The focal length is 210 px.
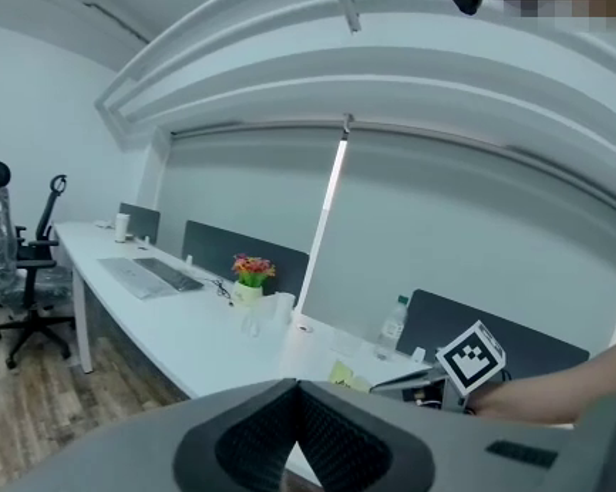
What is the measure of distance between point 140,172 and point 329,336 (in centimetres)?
222.6

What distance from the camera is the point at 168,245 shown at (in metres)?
1.715

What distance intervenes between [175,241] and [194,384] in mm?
1677

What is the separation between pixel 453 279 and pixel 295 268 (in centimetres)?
71.8

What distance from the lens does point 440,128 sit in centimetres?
94.0

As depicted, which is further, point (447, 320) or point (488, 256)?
point (488, 256)

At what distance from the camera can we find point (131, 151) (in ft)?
6.217

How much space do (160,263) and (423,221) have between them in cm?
128.3

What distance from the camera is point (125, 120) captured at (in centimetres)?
193.2

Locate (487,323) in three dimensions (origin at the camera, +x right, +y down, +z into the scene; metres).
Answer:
(0.606, 0.239, 0.577)

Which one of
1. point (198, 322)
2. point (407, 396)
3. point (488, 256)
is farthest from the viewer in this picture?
point (488, 256)

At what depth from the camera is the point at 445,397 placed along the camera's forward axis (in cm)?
20.5

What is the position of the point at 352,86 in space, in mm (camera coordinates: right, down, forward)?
(223, -799, 958)

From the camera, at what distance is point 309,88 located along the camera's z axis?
41.46 inches

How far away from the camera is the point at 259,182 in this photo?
1361 mm

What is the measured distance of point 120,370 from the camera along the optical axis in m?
0.921

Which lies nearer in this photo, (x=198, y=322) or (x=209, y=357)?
(x=209, y=357)

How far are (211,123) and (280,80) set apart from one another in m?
0.721

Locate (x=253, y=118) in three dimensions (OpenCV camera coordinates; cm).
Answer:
(-36.1, -89.2, 138.3)

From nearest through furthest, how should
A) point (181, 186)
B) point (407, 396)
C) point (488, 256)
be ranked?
point (407, 396) < point (488, 256) < point (181, 186)

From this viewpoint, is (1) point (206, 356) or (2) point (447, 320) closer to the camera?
(1) point (206, 356)

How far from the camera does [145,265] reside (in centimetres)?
83.9

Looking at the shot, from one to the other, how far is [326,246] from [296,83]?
37.06 inches
